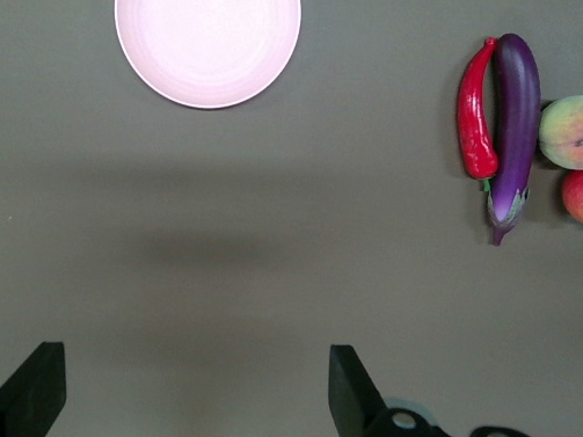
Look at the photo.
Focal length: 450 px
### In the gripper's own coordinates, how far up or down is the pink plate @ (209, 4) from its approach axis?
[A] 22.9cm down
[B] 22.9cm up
B

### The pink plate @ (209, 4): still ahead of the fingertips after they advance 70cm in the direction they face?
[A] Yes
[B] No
B

